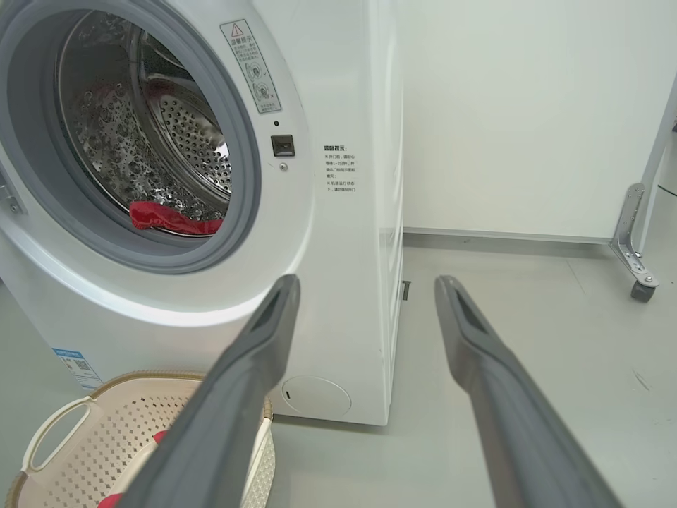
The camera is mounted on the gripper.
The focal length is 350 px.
[INFO] estimated 3D distance, pixel (80, 81) to pixel (443, 98) (m): 0.662
[INFO] estimated 3D distance, pixel (421, 78) to pixel (376, 110) (m): 0.542
[INFO] estimated 3D distance, pixel (548, 116) to pixel (374, 470) (m): 0.776
[INFO] pixel (645, 73) z distance from camera (m): 0.667
